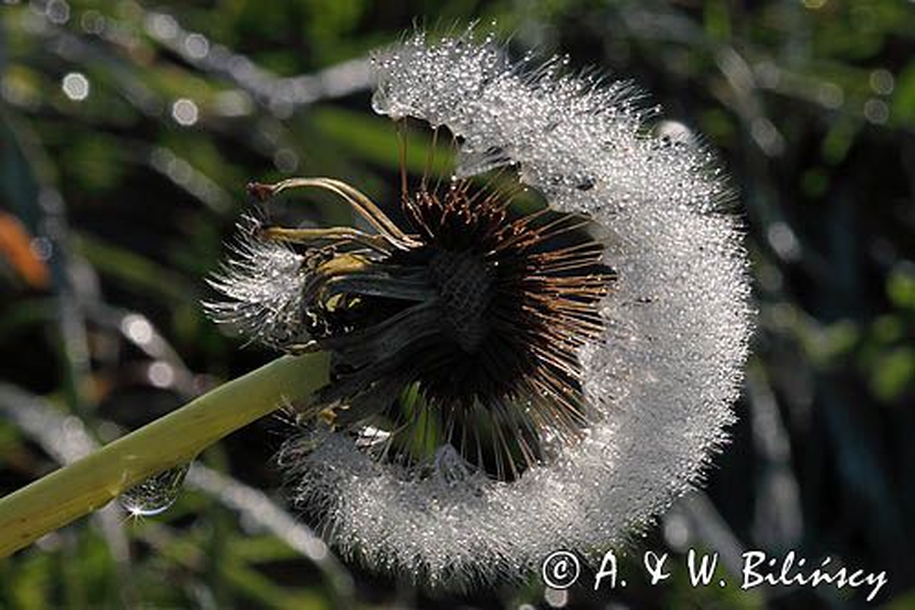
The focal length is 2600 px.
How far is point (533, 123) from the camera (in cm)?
18.9
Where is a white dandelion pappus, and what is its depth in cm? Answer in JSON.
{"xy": [623, 369], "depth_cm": 18.6}
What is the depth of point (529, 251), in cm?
19.5
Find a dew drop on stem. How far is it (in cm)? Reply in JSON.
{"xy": [154, 493], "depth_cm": 18.6}
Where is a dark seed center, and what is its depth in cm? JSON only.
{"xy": [463, 295], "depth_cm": 18.8}
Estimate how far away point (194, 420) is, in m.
0.18
